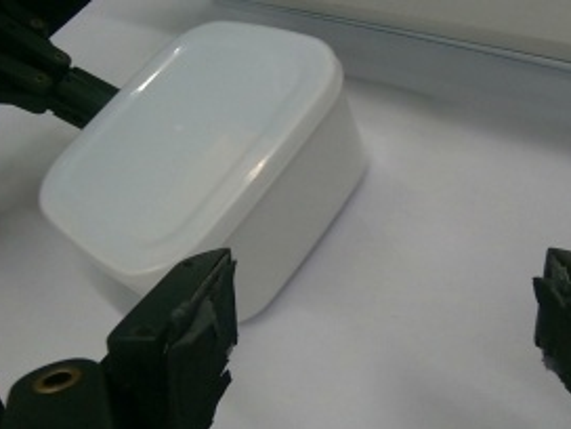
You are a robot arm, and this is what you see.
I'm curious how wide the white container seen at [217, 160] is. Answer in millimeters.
I'd put it at 119 mm.
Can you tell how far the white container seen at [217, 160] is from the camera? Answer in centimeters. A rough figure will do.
It's about 17 cm away.
